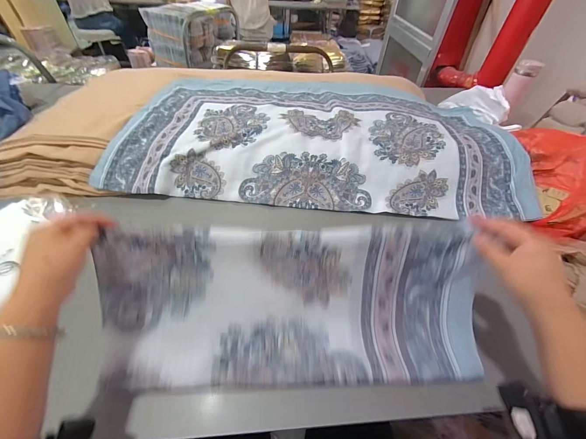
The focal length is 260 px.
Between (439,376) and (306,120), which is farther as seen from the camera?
(306,120)

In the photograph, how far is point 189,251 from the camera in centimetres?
37.2

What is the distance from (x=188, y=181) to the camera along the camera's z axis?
25.41 inches

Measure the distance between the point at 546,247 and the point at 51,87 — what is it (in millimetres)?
1500

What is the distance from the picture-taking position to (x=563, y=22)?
4.272 ft

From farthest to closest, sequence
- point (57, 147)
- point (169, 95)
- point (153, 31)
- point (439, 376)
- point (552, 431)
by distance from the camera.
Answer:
point (153, 31) → point (169, 95) → point (57, 147) → point (439, 376) → point (552, 431)

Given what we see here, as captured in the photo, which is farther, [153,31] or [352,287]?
[153,31]

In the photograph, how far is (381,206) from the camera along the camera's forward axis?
0.62 metres

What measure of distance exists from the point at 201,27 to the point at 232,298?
5.696 ft

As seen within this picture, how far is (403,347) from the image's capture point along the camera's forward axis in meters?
0.41

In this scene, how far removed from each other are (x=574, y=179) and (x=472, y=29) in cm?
95.3

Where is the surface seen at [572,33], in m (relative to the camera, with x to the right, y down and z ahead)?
(1.362, -0.908, 1.254)

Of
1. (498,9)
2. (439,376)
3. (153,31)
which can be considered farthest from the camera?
(153,31)

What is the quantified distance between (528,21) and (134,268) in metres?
1.52

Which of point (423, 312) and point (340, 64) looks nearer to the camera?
point (423, 312)

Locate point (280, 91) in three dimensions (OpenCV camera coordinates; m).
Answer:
(-0.045, -0.443, 0.891)

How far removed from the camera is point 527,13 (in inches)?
38.13

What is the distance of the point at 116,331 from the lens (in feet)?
1.20

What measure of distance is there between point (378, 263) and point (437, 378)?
0.19 metres

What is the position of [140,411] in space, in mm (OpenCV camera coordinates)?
(-210, 265, 354)

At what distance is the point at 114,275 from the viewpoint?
35.6 centimetres

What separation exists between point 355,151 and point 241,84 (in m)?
0.51

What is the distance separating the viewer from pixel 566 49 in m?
1.28
